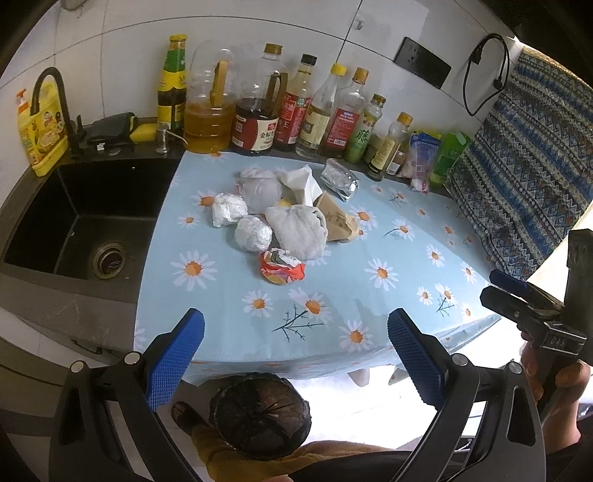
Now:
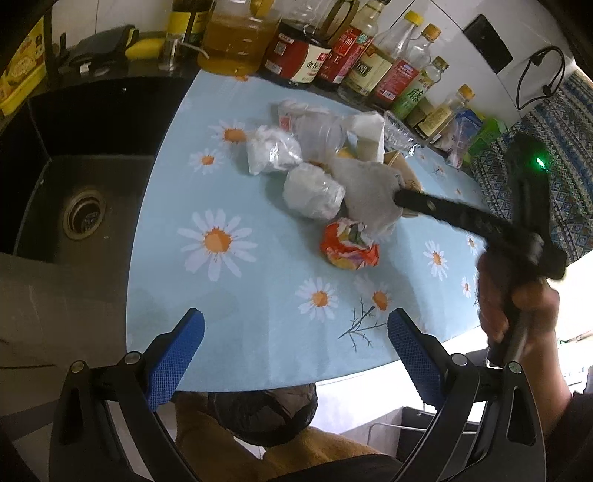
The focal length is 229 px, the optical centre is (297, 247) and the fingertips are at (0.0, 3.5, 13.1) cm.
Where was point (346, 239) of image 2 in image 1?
[269, 260]
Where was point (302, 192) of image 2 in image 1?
[243, 234]
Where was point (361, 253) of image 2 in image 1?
[285, 270]
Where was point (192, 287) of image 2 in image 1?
[177, 295]
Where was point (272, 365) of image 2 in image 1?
[225, 346]
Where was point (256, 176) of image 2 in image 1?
[219, 227]
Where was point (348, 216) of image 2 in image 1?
[279, 247]
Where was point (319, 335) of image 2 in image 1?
[258, 328]
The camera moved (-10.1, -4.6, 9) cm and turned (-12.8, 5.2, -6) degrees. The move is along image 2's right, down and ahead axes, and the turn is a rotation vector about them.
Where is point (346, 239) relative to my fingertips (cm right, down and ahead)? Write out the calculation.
Same point in image 1: (269, 260)
Lens distortion: small
With the camera's turn undone = (269, 260) rotated by (12.8, -5.2, 6) degrees = (249, 204)
Disparity in x = 249 - 346 = -97 px
Pixels from centre = 249 - 297 = -48 px
Depth = (focal length * move right - pixels from centre * move ahead) / disparity = (229 * (-10.1) - (-48) * 9) / (-97) = (-2312.9 - (-432)) / (-97) = -1880.9 / (-97) = 19.4 cm
Right of the camera ≈ 4.3 cm
Down from the camera ≈ -0.8 cm
From the fingertips = (right, down, depth) - fingertips = (4.3, -0.8, 19.4) - (0.0, 3.5, 13.1) = (4.3, -4.3, 6.3) cm
Between the fingers? no
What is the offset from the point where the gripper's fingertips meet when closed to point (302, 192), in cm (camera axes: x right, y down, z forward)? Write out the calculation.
Same point in image 1: (243, 234)
Lens distortion: small
With the camera's turn undone = (243, 234) rotated by (12.8, -5.2, 6) degrees = (222, 173)
Disparity in x = 222 - 302 = -80 px
Pixels from centre = 222 - 297 = -75 px
Depth = (focal length * move right - pixels from centre * move ahead) / disparity = (229 * (-10.1) - (-75) * 9) / (-80) = (-2312.9 - (-675)) / (-80) = -1637.9 / (-80) = 20.5 cm
Right of the camera = (x - centre x) * depth / focal length = (302 - 297) * 20.5 / 229 = 0.4 cm
Down from the camera = (y - centre y) * depth / focal length = (192 - 247) * 20.5 / 229 = -4.9 cm
From the fingertips = (right, down, depth) - fingertips = (0.4, -4.9, 20.5) - (0.0, 3.5, 13.1) = (0.4, -8.4, 7.4) cm
Between the fingers? no
